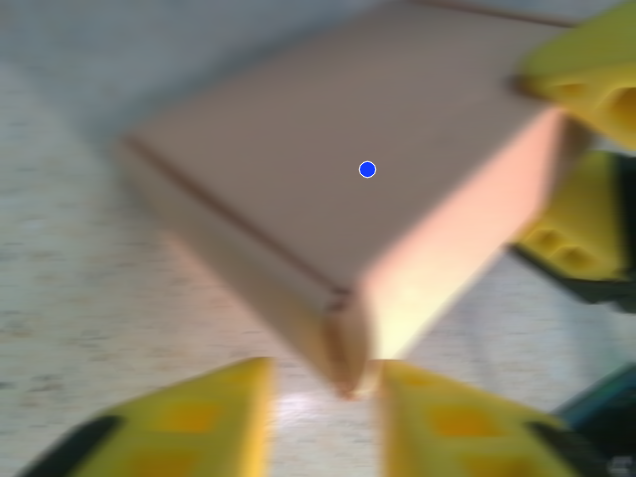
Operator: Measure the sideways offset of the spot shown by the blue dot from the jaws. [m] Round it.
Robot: right 0.01 metres
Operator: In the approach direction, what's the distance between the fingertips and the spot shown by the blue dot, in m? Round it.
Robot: approx. 0.03 metres
